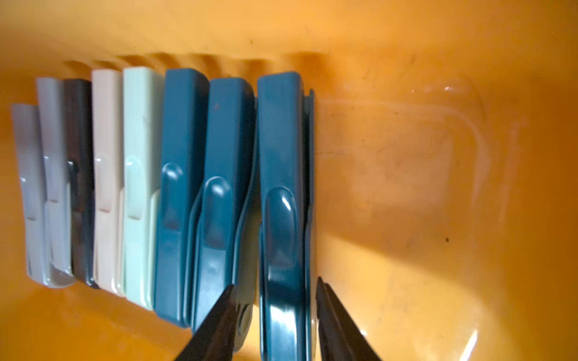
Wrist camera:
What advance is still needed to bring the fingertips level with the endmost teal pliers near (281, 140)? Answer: Still 2 centimeters.
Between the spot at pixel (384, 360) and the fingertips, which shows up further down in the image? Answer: The spot at pixel (384, 360) is further down in the image.
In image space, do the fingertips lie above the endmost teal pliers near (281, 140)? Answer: No.
